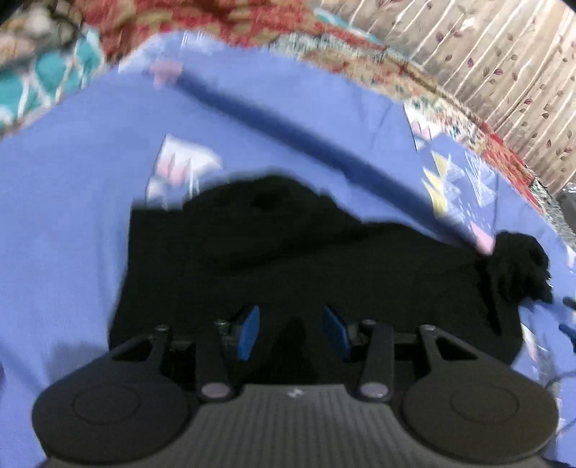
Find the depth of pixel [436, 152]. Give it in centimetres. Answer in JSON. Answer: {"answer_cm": 38.5}
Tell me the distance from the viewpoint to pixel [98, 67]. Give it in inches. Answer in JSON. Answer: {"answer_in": 12.2}
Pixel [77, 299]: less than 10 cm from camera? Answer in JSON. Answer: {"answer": false}
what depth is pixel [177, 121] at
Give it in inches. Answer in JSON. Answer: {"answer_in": 12.2}
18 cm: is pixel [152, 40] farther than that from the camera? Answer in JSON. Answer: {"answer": true}
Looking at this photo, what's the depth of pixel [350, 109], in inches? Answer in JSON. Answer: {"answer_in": 15.0}
